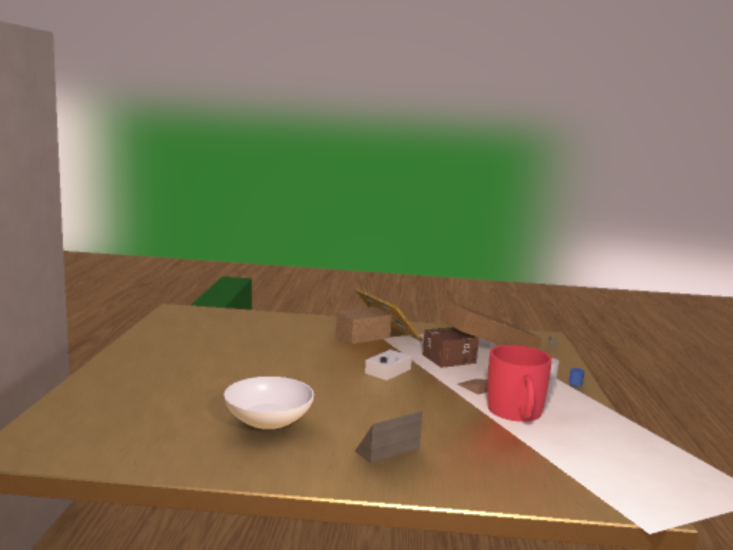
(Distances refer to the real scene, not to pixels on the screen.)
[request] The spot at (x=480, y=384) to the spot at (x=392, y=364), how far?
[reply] approx. 147 mm
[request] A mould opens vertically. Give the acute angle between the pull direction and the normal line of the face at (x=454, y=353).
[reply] approx. 90°
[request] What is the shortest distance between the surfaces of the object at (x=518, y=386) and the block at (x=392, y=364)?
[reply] approx. 165 mm
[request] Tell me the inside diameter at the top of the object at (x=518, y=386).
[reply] approx. 82 mm
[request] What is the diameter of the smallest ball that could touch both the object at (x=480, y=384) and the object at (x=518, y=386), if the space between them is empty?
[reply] approx. 27 mm
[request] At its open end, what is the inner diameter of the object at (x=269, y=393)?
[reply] approx. 121 mm
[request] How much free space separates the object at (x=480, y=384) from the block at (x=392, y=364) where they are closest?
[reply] approx. 91 mm
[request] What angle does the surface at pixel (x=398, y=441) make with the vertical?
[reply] approx. 0°
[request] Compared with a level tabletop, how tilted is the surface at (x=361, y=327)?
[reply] approx. 89°
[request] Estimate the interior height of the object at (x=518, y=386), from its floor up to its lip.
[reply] approx. 84 mm
